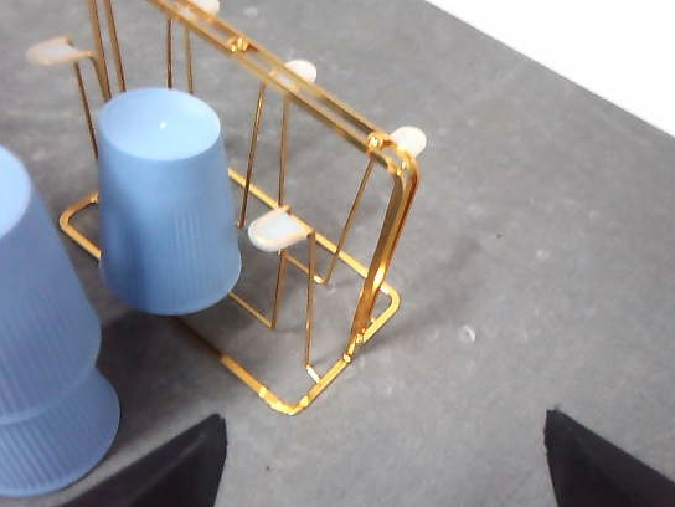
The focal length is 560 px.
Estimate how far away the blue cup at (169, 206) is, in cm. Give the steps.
Real size ~ 12.3 cm
Endpoints: (167, 89), (171, 313)
Size in the image = sqrt((171 - 167)**2 + (313 - 89)**2) = 224 px
Distance = focal length * real size / size in the image = 560 * 12.3 / 224 = 30.8 cm
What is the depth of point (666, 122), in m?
0.641
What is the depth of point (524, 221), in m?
0.508
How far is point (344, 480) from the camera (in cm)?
34.2
